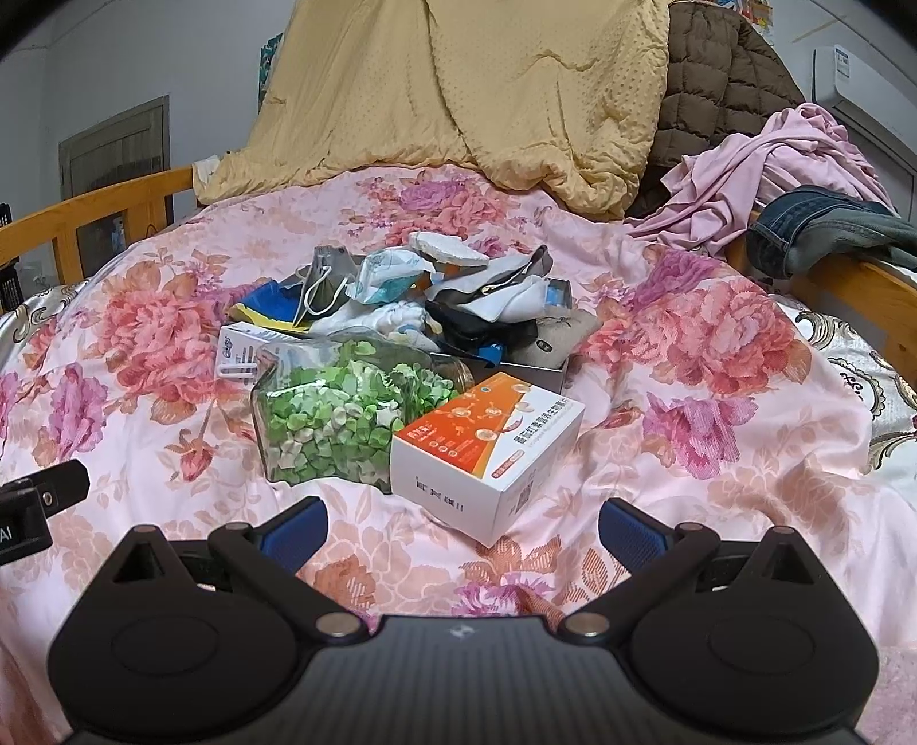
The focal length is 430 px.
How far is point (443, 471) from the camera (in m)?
0.228
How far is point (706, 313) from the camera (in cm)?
37.7
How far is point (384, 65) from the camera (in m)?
0.859
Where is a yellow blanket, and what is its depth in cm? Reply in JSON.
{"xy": [520, 91], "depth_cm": 88.8}
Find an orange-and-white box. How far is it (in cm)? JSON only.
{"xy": [473, 461], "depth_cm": 23.0}
